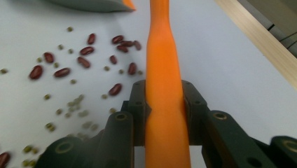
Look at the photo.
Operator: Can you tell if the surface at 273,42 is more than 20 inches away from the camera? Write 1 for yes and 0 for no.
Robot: 0
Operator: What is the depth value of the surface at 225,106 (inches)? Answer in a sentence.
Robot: In camera coordinates, the surface at 225,106 has a depth of 6.8 inches.
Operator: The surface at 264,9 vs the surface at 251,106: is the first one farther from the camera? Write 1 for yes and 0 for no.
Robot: 1
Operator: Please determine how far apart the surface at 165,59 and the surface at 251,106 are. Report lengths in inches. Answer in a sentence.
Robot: The Euclidean distance from the surface at 165,59 to the surface at 251,106 measures 6.2 inches.
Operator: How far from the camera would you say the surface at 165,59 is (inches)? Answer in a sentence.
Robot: The photo places the surface at 165,59 at a depth of 3.1 inches.
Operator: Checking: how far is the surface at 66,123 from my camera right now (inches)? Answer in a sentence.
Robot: Seen from the camera, the surface at 66,123 lies at a depth of 5.2 inches.
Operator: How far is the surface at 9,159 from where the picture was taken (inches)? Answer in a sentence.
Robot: The distance between the lens and the surface at 9,159 is 4.4 inches.
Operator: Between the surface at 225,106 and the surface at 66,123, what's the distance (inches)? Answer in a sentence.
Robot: The Euclidean distance from the surface at 225,106 to the surface at 66,123 measures 6.5 inches.
